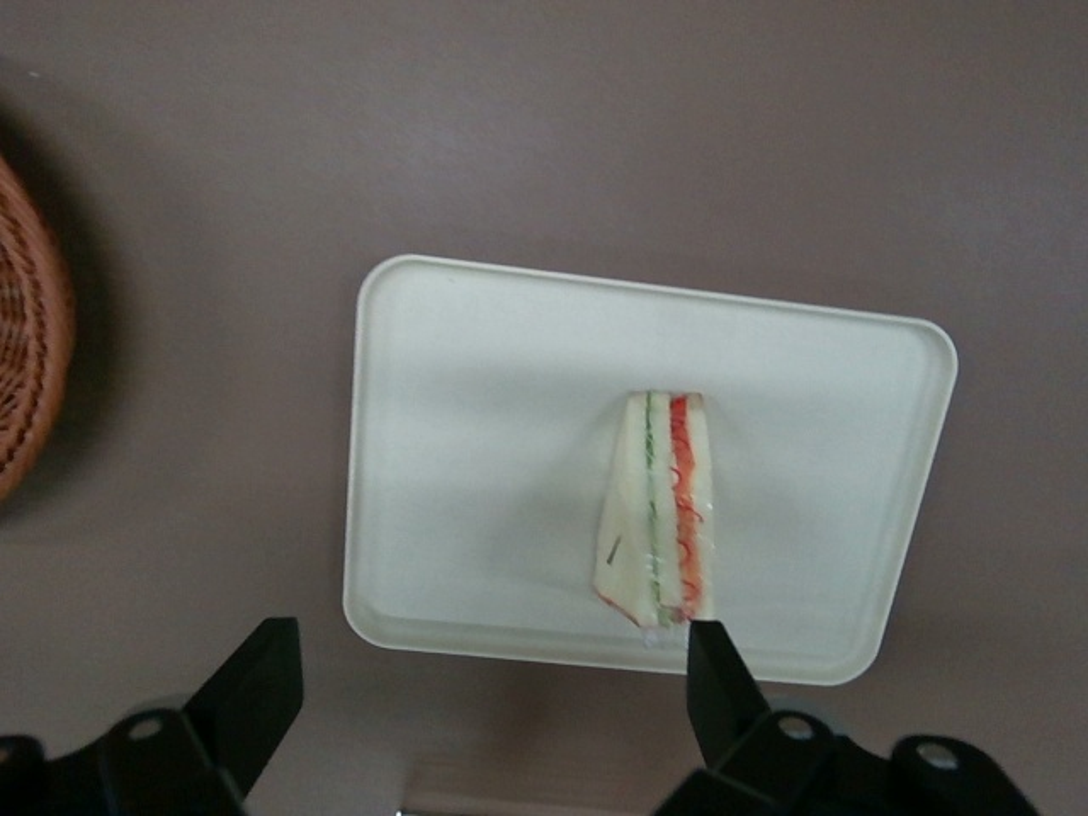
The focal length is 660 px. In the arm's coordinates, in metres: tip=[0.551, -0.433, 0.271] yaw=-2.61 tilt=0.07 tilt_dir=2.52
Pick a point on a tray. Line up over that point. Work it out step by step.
Tray: at (493, 425)
Spot straight below the gripper: (515, 405)
Gap right in the picture ≈ -0.015 m
Gap up in the picture ≈ -0.013 m
Picture right, in the arm's axes = (cos(yaw), sin(yaw)) = (cos(-2.61), sin(-2.61)) = (-0.862, -0.507)
Picture up, in the arm's axes = (-sin(yaw), cos(yaw)) = (0.507, -0.862)
Move = gap right * picture right + gap up * picture up = -0.015 * (-0.862, -0.507) + (-0.013) * (0.507, -0.862) = (0.006, 0.019) m
Target = tip + move = (0.551, -0.433) + (0.006, 0.019) = (0.557, -0.414) m
Length of the move = sqrt(0.006^2 + 0.019^2) = 0.01992 m
Lined up before the move (within 0.02 m)? 0.01992 < 0.02, so yes
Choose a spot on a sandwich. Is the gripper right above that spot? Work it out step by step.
Sandwich: at (660, 510)
Spot straight below the gripper: (515, 405)
Gap right in the picture ≈ 0.082 m
Gap up in the picture ≈ -0.050 m
Picture right, in the arm's axes = (cos(yaw), sin(yaw)) = (cos(-2.61), sin(-2.61)) = (-0.862, -0.507)
Picture up, in the arm's axes = (-sin(yaw), cos(yaw)) = (0.507, -0.862)
Move = gap right * picture right + gap up * picture up = 0.082 * (-0.862, -0.507) + (-0.050) * (0.507, -0.862) = (-0.096, 0.002) m
Target = tip + move = (0.551, -0.433) + (-0.096, 0.002) = (0.455, -0.431) m
Length of the move = sqrt((-0.096)^2 + 0.002^2) = 0.096 m
Lined up (within 0.02 m)? 0.096 >= 0.02, so no
